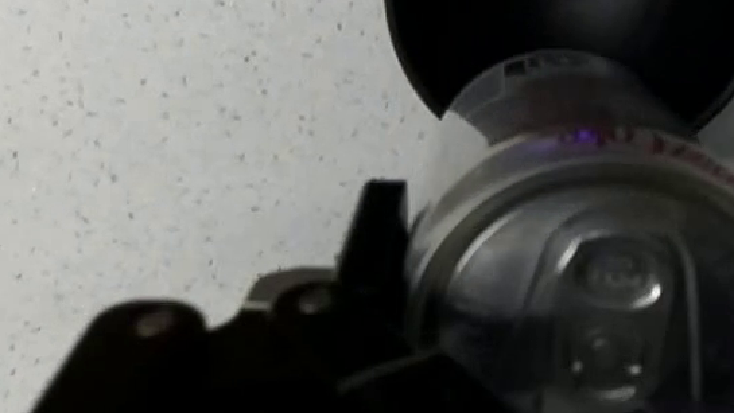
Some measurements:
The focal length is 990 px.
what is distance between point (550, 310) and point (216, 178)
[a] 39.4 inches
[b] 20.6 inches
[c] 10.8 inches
c
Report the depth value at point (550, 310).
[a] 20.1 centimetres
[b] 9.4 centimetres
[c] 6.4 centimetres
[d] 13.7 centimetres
d
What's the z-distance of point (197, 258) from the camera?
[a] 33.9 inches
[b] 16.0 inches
b
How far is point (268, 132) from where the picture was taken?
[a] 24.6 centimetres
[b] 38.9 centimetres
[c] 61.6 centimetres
b
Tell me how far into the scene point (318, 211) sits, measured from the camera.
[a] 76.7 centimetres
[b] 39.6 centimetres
b
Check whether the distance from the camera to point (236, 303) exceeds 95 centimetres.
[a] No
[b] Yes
a
